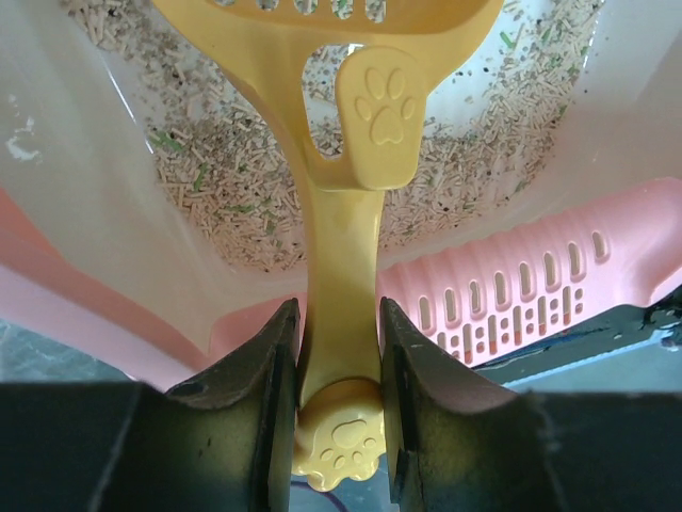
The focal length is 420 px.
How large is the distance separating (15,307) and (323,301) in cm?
6.7

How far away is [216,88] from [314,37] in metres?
0.106

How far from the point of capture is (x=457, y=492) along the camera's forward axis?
63 mm

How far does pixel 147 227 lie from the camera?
210 mm

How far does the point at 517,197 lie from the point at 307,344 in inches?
8.18

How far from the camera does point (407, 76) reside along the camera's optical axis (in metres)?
0.087

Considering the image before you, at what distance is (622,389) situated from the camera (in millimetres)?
564

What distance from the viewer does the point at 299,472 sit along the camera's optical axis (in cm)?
13.0

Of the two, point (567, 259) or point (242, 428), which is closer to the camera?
point (242, 428)

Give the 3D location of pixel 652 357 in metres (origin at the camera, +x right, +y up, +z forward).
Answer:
(0.387, -0.128, 0.525)

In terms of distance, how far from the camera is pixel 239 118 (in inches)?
7.58

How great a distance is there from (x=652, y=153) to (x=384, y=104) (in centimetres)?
18.5

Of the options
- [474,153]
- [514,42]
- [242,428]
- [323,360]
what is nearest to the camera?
[242,428]

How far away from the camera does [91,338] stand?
0.097 m

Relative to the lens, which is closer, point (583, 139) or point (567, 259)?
point (567, 259)

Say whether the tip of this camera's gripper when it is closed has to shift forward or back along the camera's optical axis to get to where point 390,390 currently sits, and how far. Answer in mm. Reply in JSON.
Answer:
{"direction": "back", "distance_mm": 31}

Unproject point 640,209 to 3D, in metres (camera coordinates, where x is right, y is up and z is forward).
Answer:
(0.128, 0.021, 0.181)

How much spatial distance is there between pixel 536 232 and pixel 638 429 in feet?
0.541

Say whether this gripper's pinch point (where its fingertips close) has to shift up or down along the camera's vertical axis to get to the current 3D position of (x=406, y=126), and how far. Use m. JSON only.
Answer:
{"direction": "up", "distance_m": 0.048}

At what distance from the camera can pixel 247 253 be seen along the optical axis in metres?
0.242

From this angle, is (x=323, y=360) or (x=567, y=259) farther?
(x=567, y=259)

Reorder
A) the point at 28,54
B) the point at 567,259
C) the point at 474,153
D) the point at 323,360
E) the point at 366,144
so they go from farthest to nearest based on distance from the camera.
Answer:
the point at 474,153
the point at 567,259
the point at 28,54
the point at 323,360
the point at 366,144

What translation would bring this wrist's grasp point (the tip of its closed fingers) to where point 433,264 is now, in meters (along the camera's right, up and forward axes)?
(0.039, 0.017, 0.031)

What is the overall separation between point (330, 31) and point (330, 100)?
11.0 cm

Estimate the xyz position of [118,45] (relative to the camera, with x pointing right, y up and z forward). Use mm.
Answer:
(-89, 83, 161)

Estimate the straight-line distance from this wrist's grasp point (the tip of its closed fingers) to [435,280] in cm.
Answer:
5.1

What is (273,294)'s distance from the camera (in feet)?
0.849
